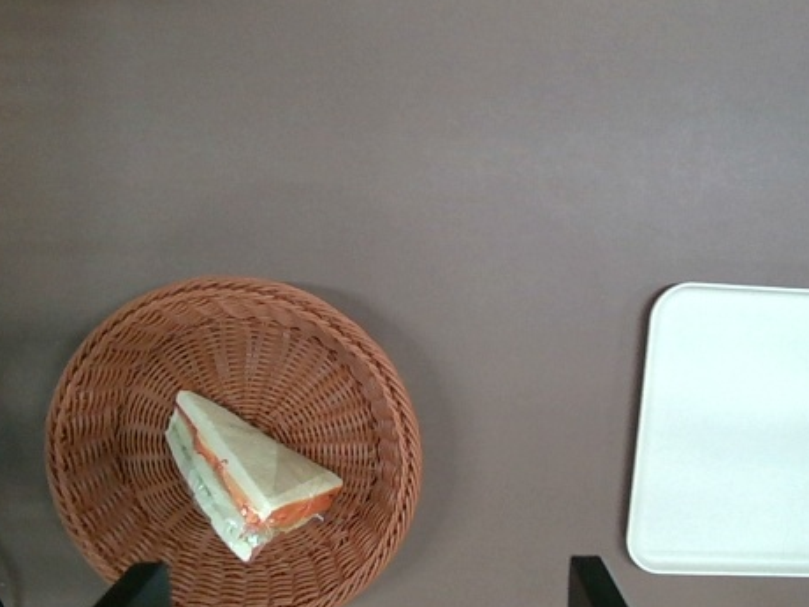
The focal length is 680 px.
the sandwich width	7.9 centimetres
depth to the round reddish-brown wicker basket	56.5 centimetres
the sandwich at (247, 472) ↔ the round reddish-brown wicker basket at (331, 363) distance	11.9 centimetres
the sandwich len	12.9 centimetres
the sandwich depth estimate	48.4 centimetres
